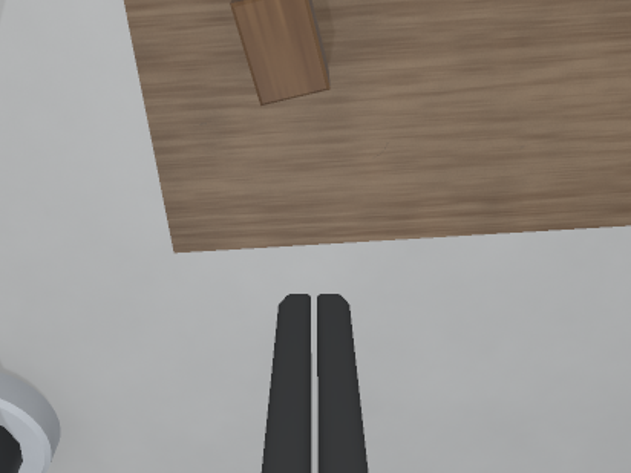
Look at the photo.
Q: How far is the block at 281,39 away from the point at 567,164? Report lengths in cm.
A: 15.7
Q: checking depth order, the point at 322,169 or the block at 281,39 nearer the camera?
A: block at 281,39
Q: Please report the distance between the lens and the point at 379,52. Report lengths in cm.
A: 30.1
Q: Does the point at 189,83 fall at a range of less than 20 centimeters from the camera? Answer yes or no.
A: No
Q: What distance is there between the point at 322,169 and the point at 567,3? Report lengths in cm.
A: 13.2
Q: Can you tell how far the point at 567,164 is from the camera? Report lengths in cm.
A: 33.2
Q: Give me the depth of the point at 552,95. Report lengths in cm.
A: 31.3
